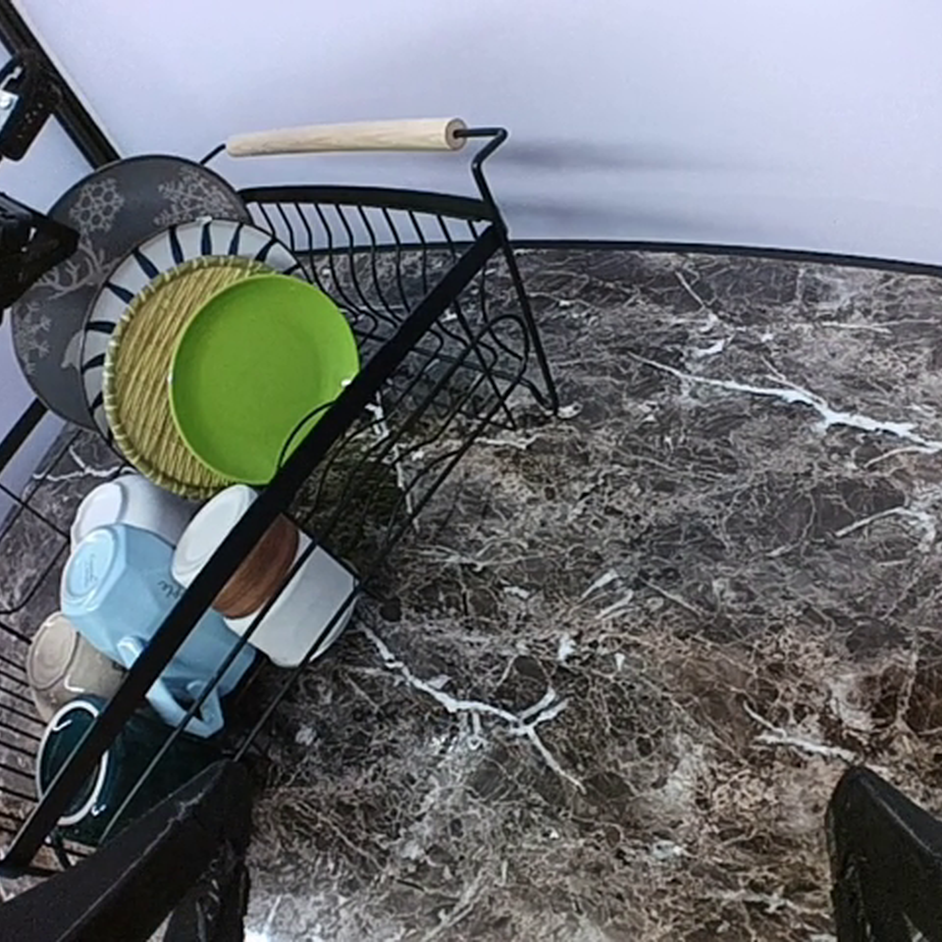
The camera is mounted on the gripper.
Measured at the fingertips, my distance to the lime-green plate at [267, 352] is 43.0 cm.
Measured at the fingertips, my distance to the woven plate at [150, 328] is 43.3 cm.
Measured at the fingertips, my distance to the light blue mug is 30.2 cm.
